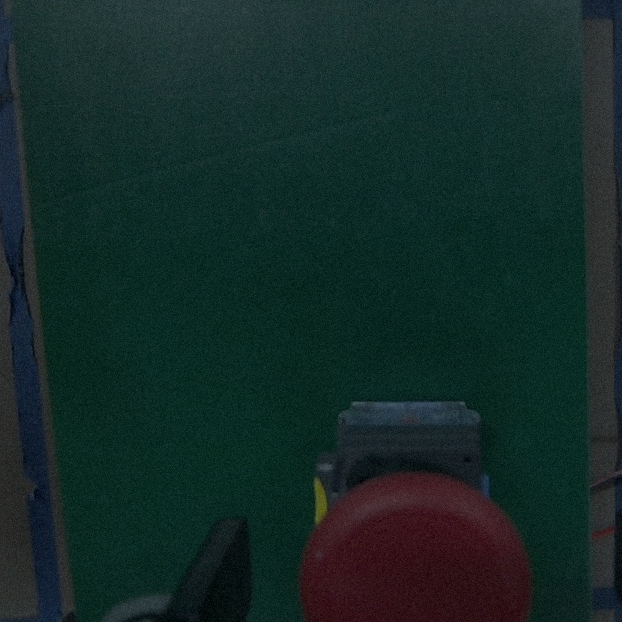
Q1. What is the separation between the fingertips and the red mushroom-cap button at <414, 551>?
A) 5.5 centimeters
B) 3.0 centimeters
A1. B) 3.0 centimeters

